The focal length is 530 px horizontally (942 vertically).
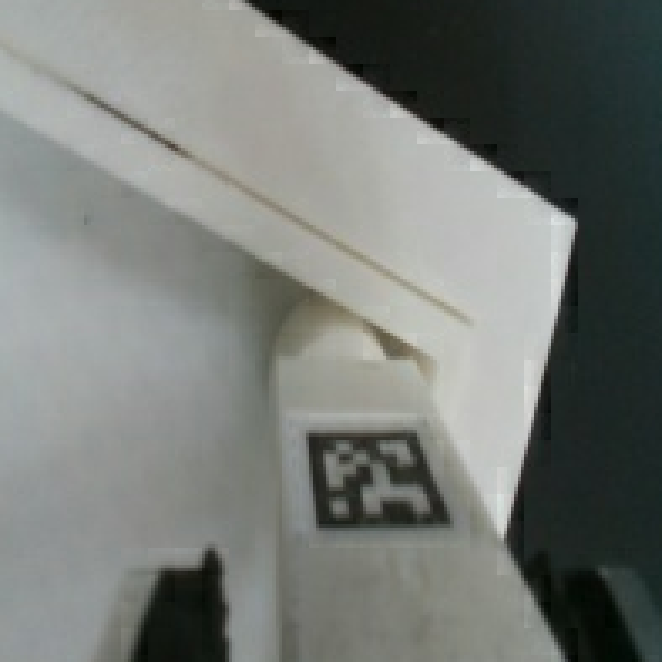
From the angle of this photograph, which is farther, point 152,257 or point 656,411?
point 656,411

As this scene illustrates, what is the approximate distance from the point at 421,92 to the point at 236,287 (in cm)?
5.9

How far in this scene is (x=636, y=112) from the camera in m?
0.15

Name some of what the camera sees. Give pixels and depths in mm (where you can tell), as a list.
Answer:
- leg (378, 512)
- tray (95, 327): 142 mm

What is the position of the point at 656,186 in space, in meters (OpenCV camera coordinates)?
(0.098, -0.024, 0.158)

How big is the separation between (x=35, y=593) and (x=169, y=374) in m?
0.05

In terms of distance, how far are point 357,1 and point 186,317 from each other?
0.216ft

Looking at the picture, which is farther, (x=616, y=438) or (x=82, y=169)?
(x=616, y=438)

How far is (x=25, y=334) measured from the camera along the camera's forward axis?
0.14 metres

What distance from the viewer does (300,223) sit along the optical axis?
0.12 m

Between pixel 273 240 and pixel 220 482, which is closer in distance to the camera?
pixel 273 240

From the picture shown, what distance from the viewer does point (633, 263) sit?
6.32 inches

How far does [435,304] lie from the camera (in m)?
0.12

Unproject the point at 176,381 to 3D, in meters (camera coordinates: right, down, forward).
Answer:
(-0.042, 0.008, 0.146)

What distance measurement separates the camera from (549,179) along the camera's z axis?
0.503 feet

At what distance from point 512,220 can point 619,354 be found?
6.5cm

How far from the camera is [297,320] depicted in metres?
0.14

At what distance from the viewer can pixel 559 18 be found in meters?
0.15
